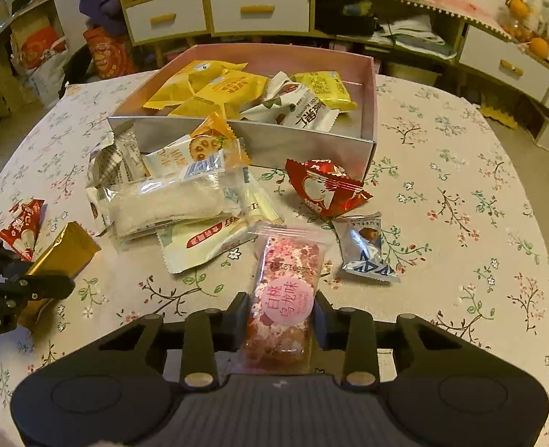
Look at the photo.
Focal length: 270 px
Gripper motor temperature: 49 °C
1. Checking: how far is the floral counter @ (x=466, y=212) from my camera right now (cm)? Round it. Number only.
20
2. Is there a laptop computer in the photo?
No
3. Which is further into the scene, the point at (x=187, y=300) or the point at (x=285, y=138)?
point at (x=285, y=138)
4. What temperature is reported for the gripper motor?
The gripper motor temperature is reported as 49 °C.
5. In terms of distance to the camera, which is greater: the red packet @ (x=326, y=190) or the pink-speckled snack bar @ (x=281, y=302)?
red packet
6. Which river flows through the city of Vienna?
The Danube flows through Vienna.
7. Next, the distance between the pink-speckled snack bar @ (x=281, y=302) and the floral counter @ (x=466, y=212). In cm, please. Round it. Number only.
19
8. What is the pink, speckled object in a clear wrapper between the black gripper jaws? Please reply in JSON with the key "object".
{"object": "wrapped snack bar"}
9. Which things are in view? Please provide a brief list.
Snack packets, a box, a floral-patterned surface, gripper jaws
